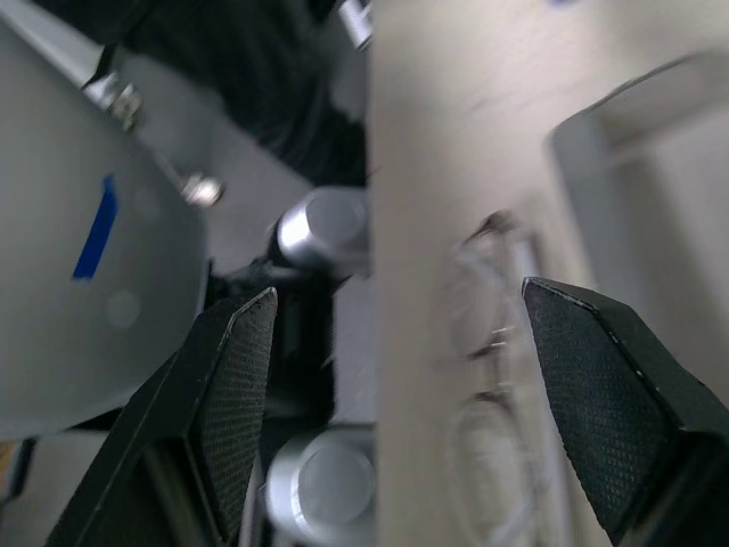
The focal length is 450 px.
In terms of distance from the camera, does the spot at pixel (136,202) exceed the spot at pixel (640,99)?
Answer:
Yep
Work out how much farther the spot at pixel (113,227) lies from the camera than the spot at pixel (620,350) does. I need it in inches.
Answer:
I'd say 7.8 inches.
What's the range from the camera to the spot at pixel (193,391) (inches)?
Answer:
Looks like 2.5 inches.
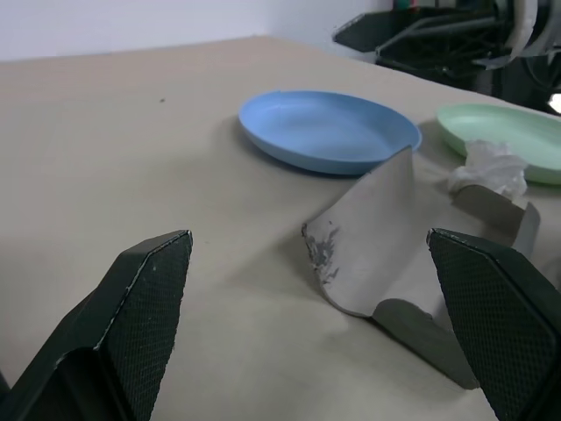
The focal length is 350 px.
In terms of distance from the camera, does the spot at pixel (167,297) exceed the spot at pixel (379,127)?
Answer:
Nope
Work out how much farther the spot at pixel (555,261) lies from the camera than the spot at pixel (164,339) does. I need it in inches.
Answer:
I'd say 5.5 inches.
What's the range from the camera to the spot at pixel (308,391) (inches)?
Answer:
Looks like 5.6 inches.
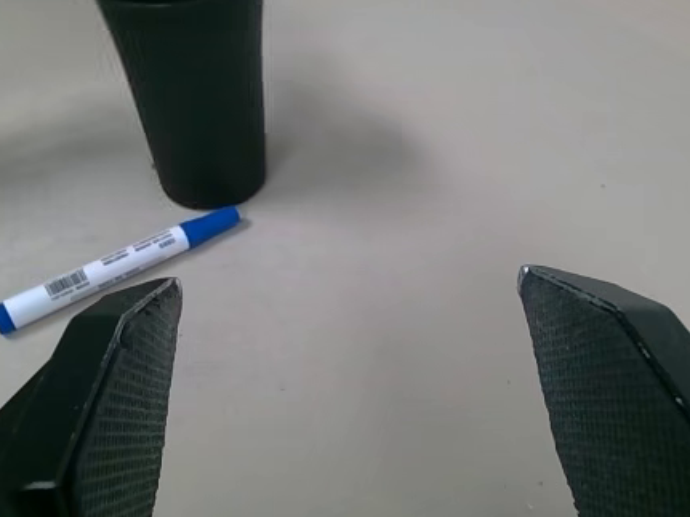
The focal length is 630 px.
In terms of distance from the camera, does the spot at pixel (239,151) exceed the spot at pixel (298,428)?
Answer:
Yep
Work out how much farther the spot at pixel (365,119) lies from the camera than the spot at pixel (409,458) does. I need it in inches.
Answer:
I'd say 7.0 inches.
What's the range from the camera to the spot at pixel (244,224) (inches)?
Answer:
Looks like 12.7 inches.
